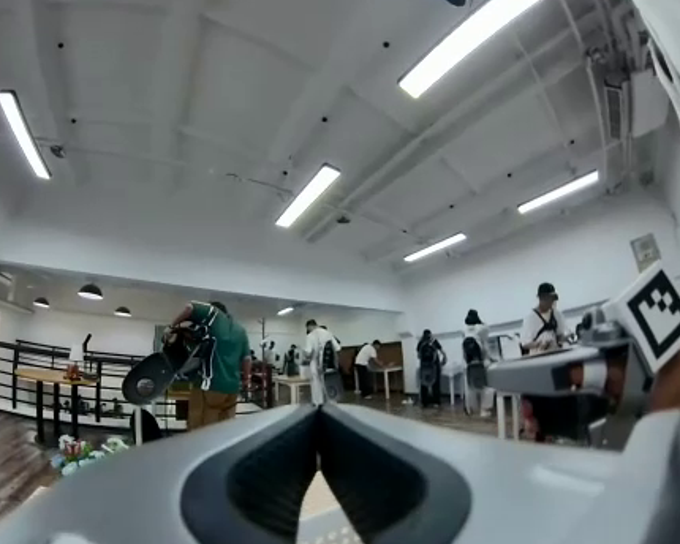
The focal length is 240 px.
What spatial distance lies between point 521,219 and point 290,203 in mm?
4051

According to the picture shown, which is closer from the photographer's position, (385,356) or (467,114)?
(467,114)

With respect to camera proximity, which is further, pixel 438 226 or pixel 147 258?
pixel 438 226

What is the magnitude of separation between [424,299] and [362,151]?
368.5 centimetres

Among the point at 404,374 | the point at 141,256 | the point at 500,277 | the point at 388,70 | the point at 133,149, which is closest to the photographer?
the point at 388,70

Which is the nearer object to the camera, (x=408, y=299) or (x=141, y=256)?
(x=141, y=256)

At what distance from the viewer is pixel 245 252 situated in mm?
3712

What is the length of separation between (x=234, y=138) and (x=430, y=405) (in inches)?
209.40

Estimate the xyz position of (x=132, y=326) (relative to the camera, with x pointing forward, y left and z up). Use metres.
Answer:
(4.351, 4.937, -1.270)

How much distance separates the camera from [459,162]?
297.7 cm

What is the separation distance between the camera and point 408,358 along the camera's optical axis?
17.419 ft

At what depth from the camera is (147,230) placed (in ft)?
9.317

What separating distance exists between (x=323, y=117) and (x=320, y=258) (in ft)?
8.577

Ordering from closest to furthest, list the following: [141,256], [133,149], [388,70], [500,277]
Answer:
1. [388,70]
2. [133,149]
3. [141,256]
4. [500,277]

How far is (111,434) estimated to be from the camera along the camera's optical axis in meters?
1.664

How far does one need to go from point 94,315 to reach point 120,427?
12.368 feet

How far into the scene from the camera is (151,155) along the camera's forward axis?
2.342 meters

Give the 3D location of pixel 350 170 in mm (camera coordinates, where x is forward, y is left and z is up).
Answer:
(3171, -159, 1403)

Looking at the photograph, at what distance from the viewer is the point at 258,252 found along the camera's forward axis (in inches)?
151.38

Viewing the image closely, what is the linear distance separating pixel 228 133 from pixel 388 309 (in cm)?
446.8

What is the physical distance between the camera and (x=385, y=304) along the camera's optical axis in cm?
527.5

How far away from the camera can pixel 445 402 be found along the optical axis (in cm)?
415.5

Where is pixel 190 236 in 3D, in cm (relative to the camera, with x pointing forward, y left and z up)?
(322.3, 227.8, 57.8)
